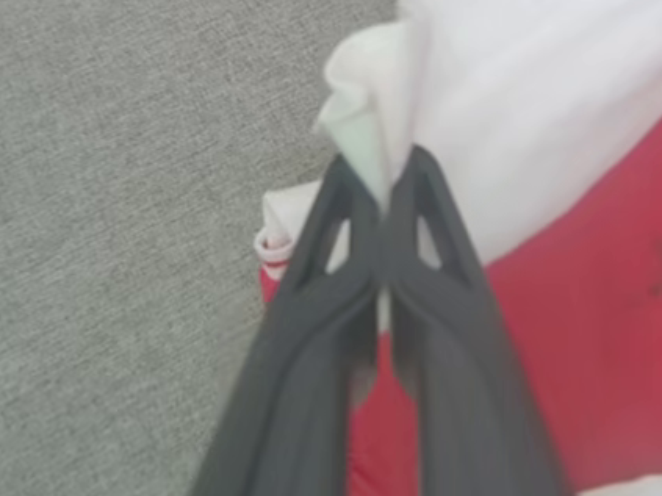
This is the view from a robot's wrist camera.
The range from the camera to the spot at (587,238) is 19.8 cm.
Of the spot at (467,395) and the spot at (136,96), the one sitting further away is the spot at (136,96).
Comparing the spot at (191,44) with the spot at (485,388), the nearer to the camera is the spot at (485,388).
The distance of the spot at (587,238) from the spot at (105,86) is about 14.4 cm.
